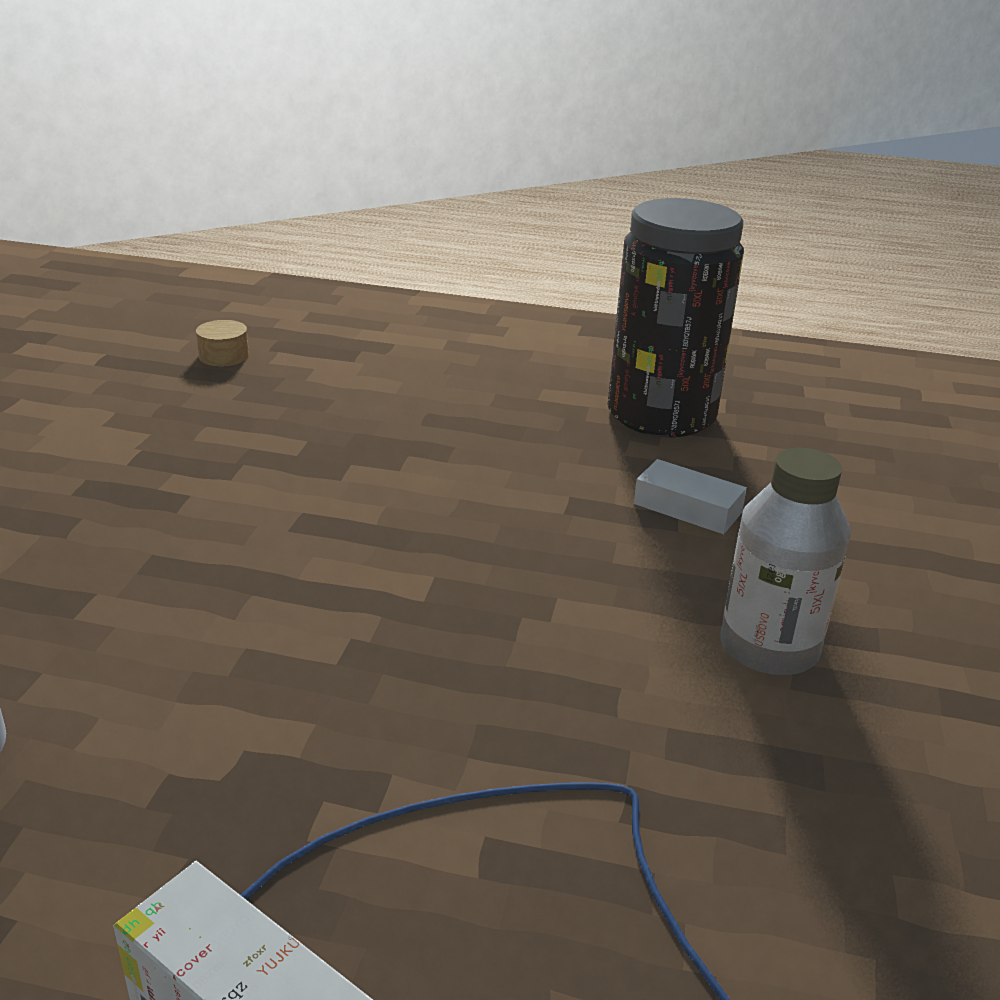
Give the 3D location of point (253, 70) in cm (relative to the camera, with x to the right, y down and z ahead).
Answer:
(-75.5, -131.5, 336.3)

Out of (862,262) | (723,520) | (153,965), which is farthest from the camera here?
(862,262)

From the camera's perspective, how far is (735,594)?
538mm

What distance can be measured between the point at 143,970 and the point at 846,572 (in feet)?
1.41

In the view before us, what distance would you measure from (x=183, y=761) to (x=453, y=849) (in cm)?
12.7

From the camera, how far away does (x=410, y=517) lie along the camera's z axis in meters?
0.65

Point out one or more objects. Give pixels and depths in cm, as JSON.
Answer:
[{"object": "jar", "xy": [675, 315], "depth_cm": 69.5}, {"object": "block", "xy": [690, 496], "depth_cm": 64.8}]

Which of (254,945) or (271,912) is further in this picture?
(271,912)

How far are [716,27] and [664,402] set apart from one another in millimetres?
3905

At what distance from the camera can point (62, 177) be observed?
3.23 m

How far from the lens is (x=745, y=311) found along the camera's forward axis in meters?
3.10

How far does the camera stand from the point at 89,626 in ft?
1.81

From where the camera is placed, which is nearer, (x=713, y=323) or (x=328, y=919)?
(x=328, y=919)

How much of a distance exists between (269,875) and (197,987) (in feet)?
0.37

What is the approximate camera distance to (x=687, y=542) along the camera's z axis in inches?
25.11

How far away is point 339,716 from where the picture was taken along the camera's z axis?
50.4cm

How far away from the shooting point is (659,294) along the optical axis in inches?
27.21

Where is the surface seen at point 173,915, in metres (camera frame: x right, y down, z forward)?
(-0.098, 0.125, 0.330)
